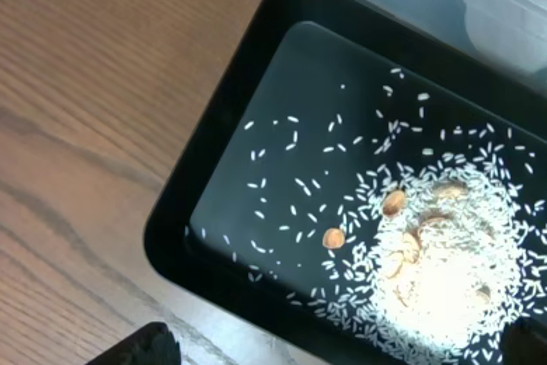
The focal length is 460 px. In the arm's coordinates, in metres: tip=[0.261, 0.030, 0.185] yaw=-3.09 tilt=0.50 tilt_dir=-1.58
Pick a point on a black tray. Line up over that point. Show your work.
Black tray: pixel (321, 49)
Going straight down, the gripper lands at: (323, 251)
Error right in the image: about -0.002 m
Error up in the image: about 0.128 m
Image right, in the arm's axes = (cos(yaw), sin(yaw)) = (cos(-3.09), sin(-3.09)) = (-0.999, -0.052)
Image up, in the arm's axes = (-sin(yaw), cos(yaw)) = (0.052, -0.999)
Move = error right * image right + error up * image up = -0.002 * (-0.999, -0.052) + 0.128 * (0.052, -0.999) = (0.009, -0.128) m
Goal = tip + move = (0.261, 0.030) + (0.009, -0.128) = (0.270, -0.098) m
Distance to move = sqrt(0.009^2 + (-0.128)^2) = 0.128 m
Already lined up (within 0.02 m)? 0.128 >= 0.02, so no
